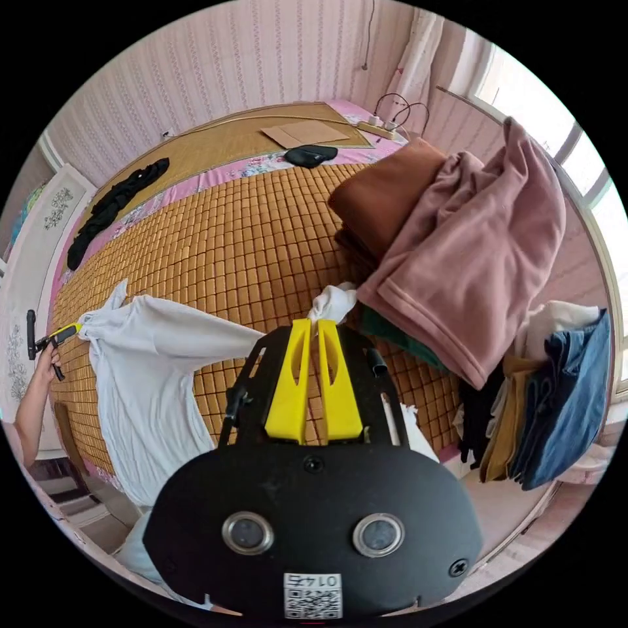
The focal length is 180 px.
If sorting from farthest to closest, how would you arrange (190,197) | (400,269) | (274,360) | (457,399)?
(190,197) → (457,399) → (400,269) → (274,360)

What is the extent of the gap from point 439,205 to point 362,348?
21.7 cm

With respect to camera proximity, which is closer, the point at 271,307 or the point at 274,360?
the point at 274,360

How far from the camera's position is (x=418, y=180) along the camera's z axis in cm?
18.1

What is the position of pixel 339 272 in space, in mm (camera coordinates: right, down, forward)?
(47, -92, 347)

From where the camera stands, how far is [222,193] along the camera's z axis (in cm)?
42.2

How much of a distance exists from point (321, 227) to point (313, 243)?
0.05 meters

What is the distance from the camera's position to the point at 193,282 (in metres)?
0.34

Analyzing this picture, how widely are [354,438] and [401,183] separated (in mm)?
274

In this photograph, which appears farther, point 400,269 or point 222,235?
point 222,235

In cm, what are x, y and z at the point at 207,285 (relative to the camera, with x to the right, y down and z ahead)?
(-22.7, -7.2, 34.2)

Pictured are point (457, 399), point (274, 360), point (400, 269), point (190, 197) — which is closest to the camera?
point (274, 360)

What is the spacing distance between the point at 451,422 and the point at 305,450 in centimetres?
38.5

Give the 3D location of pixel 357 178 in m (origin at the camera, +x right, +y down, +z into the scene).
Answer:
(0.054, -0.184, 0.194)

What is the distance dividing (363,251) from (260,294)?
0.665ft

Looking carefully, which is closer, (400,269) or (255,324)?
(400,269)

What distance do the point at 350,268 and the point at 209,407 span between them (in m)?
0.38

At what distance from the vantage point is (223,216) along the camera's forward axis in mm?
396

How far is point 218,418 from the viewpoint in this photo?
27.7 centimetres

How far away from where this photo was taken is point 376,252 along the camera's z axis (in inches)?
8.11

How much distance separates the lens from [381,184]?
0.621ft

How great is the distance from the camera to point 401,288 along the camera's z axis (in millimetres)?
167

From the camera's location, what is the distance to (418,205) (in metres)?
0.18
